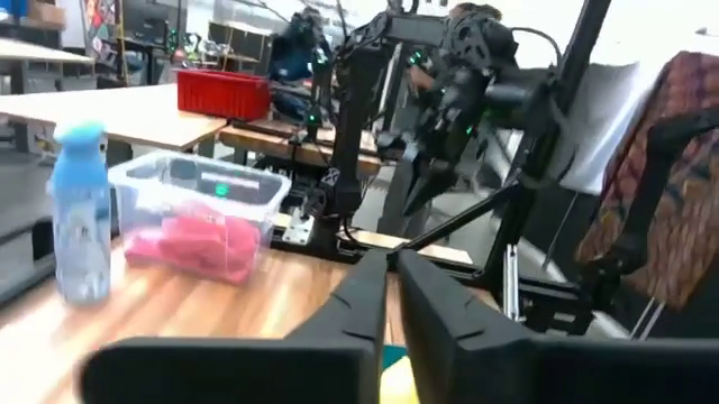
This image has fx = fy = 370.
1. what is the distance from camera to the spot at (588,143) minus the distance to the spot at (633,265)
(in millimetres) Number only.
2265
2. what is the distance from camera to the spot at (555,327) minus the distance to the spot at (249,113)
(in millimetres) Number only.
-1229
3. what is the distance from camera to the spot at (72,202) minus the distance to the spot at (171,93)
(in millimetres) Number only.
-1983
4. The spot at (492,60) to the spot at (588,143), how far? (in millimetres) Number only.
3055
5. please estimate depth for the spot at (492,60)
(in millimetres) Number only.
440
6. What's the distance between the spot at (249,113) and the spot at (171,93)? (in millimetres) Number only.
807
